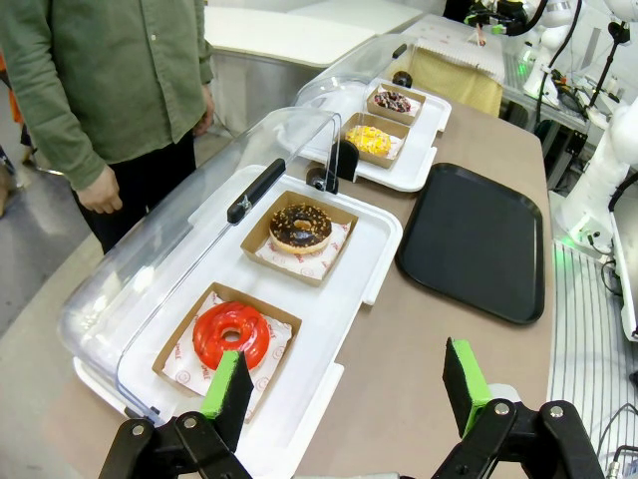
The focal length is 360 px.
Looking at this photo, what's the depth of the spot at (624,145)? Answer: About 23.4 inches from the camera.
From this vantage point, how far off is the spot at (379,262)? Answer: It's 20.5 inches away.
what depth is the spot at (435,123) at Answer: Looks like 33.8 inches.
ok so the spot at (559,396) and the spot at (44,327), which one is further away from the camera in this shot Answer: The spot at (44,327) is further.
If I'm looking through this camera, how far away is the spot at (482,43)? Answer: 68.8 inches.
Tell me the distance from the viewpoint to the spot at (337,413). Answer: 15.4 inches, roughly.
